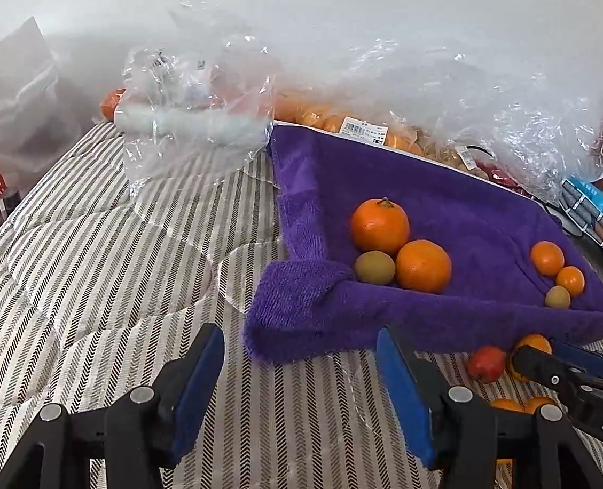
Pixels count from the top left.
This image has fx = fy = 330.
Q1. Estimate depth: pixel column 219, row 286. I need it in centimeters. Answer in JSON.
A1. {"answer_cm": 18.7}

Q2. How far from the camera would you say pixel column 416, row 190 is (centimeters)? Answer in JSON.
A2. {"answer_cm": 32.7}

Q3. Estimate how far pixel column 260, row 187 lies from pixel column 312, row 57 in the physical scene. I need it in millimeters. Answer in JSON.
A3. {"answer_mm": 248}

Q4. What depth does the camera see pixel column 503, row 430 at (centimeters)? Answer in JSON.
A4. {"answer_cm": 6.2}

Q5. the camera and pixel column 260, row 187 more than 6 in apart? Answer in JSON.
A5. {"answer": true}

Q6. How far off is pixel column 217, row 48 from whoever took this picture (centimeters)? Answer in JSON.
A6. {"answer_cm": 22.8}

